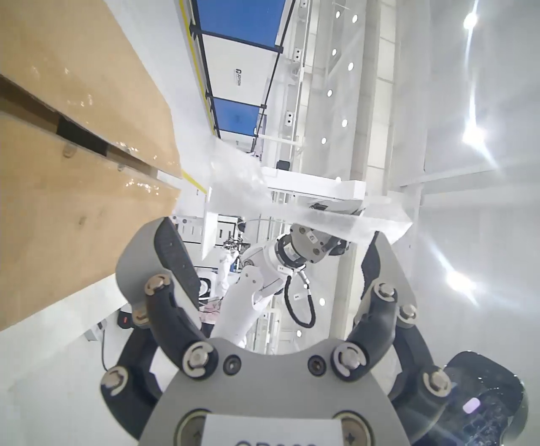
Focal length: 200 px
[request] Can you tell if the spot at pixel 252,142 is more than 680 cm away from the camera? Format: JSON
[reply] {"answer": false}
[request] What margin of depth does the spot at pixel 217,123 have over the spot at pixel 107,49? Use cm. A rough figure will do. Format: JSON
[reply] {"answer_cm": 442}
[request] Camera-to-spot at pixel 182,229 range? Use cm. A rough figure will do. Format: JSON
[reply] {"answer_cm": 289}
[request] If you stretched a string from the spot at pixel 103,183 straight to the spot at pixel 107,49, how long would it be? Use cm. A rough figure will do. Format: JSON
[reply] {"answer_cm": 10}
[request] Which has the larger depth value, the spot at pixel 133,187 or the spot at pixel 103,183? Format: JSON
[reply] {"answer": "spot at pixel 133,187"}
[request] please estimate depth for the spot at pixel 120,38
Use cm. A rough figure will do. Format: JSON
[reply] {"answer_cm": 16}
[request] How far is the spot at pixel 252,142 located from the spot at pixel 217,123? Use cm. A rough figure will do. Format: JSON
[reply] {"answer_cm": 112}
